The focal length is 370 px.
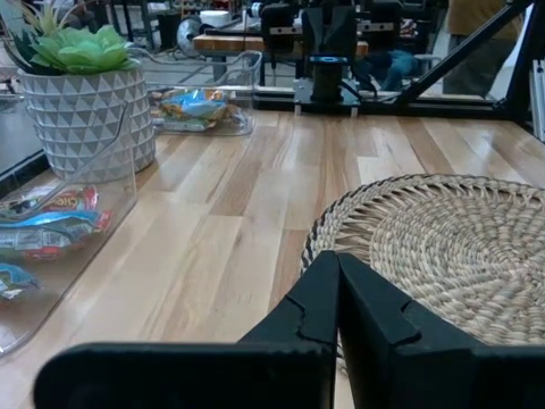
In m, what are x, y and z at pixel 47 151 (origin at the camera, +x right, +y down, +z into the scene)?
(-0.268, -0.063, 0.465)

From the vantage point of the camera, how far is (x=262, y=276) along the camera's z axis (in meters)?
0.320

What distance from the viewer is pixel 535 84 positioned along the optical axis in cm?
61.1

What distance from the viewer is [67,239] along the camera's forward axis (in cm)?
33.0

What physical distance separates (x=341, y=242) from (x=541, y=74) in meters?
0.555

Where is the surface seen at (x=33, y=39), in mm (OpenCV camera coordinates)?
(-255, -178, 420)

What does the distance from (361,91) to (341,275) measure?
2.320ft

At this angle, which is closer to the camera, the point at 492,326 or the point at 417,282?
the point at 492,326

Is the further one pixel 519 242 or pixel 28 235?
pixel 519 242

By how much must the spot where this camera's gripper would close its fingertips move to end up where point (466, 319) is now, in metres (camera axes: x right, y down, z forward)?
(0.126, 0.067, 0.155)

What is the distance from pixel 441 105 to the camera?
695 mm

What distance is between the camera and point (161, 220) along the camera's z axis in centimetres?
39.8

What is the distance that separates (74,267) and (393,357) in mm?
335

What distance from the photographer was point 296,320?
6.5 cm

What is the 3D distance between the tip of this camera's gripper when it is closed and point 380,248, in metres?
0.248

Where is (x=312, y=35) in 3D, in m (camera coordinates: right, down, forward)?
(0.056, -0.229, 0.496)

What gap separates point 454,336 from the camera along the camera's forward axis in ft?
0.188

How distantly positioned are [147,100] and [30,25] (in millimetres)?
137

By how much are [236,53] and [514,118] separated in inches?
53.44

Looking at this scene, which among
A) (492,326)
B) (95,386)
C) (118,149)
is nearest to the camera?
(95,386)

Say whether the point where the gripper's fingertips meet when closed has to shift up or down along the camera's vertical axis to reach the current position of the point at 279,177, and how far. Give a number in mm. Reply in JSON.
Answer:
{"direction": "up", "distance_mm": 54}

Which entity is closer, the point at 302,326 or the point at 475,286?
the point at 302,326

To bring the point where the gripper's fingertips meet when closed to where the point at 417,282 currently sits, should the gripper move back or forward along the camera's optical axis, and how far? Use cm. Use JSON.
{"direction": "forward", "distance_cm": 19.2}

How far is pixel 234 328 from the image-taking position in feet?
0.893

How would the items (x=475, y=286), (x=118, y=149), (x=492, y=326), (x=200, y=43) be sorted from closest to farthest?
(x=492, y=326), (x=475, y=286), (x=118, y=149), (x=200, y=43)

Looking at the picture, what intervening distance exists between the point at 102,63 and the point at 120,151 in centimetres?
10.0

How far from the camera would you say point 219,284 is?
31.3cm
